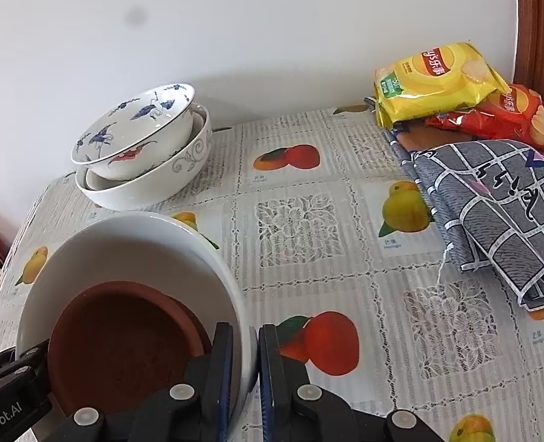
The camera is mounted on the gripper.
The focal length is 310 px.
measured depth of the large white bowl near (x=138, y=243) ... 0.133 meters.
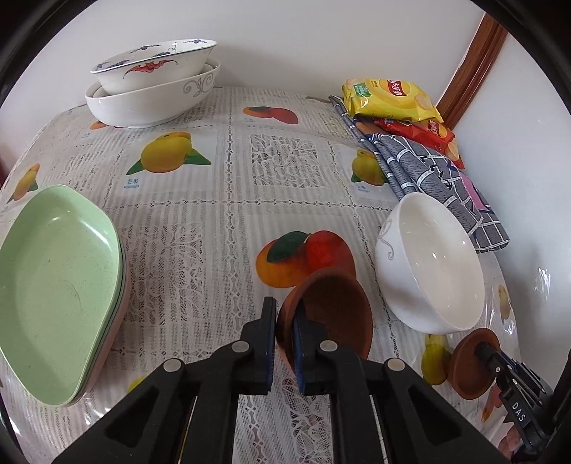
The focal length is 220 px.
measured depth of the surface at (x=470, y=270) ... 0.153 meters.
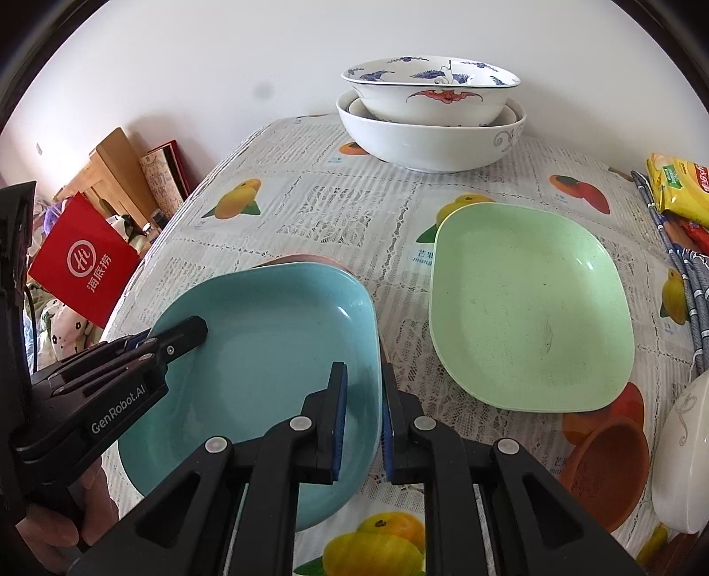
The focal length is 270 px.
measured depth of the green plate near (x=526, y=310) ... 0.160 meters.
